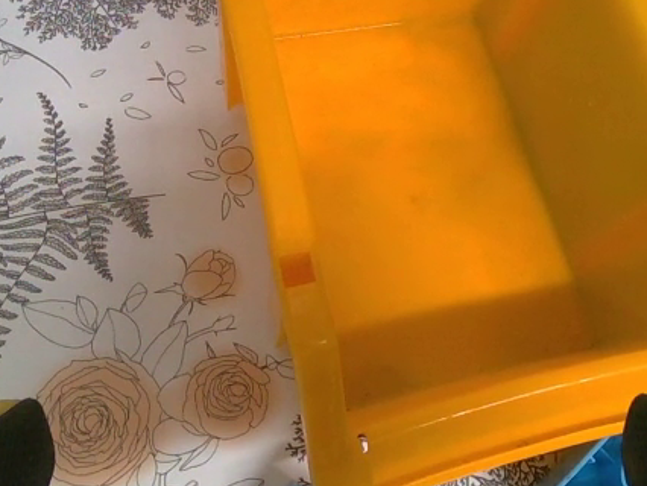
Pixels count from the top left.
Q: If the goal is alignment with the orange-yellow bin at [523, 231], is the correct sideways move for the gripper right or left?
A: right
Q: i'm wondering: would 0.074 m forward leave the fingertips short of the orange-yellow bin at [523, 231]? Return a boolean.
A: true
